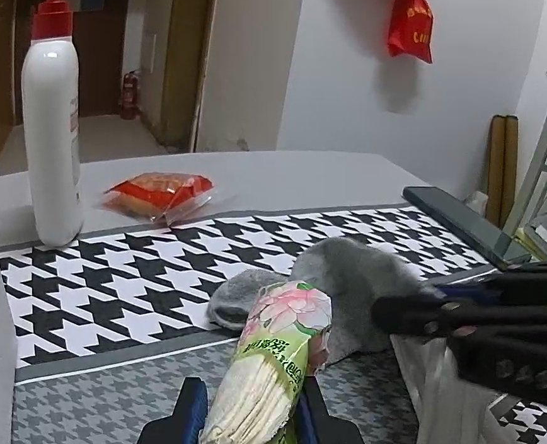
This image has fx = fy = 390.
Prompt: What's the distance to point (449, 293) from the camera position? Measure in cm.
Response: 17.4 cm.

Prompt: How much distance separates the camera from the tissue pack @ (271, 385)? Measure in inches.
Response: 3.7 in.

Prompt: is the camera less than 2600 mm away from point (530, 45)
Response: Yes.

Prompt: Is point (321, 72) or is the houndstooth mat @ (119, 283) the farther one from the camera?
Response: Point (321, 72).

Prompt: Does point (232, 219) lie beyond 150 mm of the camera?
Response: Yes.

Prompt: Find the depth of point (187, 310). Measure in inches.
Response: 8.6 in.

